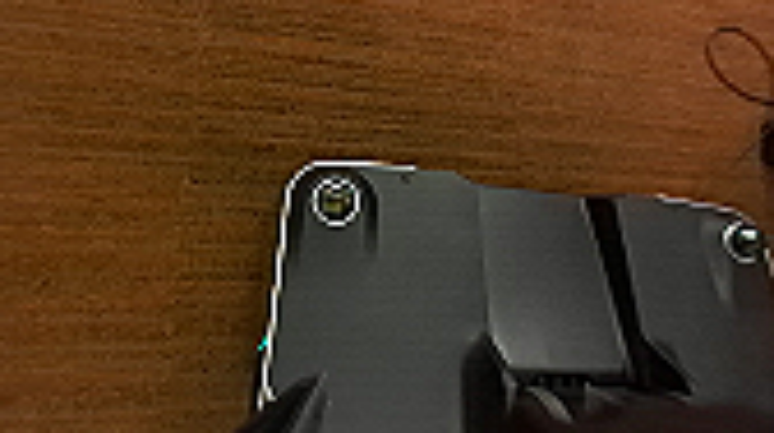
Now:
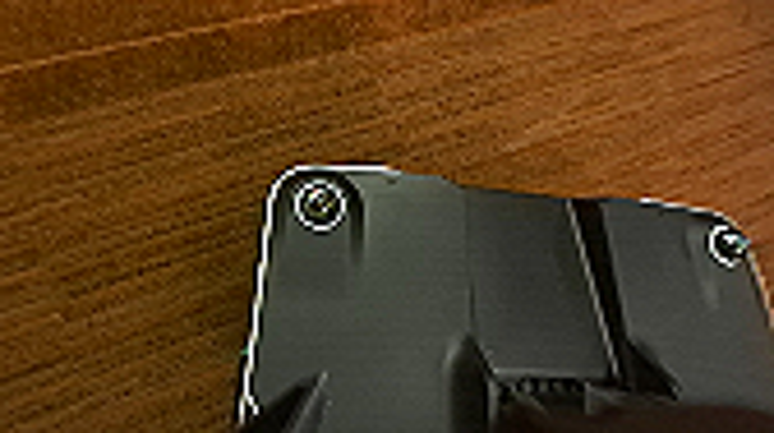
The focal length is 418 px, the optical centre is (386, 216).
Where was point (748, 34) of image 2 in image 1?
out of view
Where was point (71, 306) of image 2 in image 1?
[153, 174]
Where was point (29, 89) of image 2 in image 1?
out of view
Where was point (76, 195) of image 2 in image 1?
[190, 86]
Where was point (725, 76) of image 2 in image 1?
out of view
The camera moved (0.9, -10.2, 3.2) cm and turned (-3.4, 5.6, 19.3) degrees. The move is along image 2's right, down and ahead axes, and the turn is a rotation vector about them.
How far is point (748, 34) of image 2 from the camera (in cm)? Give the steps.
Match in image 1: out of view, so can't triangulate
Estimated depth ≈ 112.3 cm
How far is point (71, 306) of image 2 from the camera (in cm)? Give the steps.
Match in image 1: (153, 174)
Lens distortion: small
Without the rotation = (153, 174) rotated by (3.4, -5.6, -19.3) degrees = (91, 238)
Shift in y = 238 − 306 = -68 px
Pixels from centre = 238 − 216 = 22 px
Depth = (focal length × move down − pixels from centre × move ahead) ÷ shift = (418 × (-10.2) − 22 × 3.2) ÷ (-68) = (-4263.6 − 70.4) ÷ (-68) = -4334 ÷ (-68) = 63.7 cm
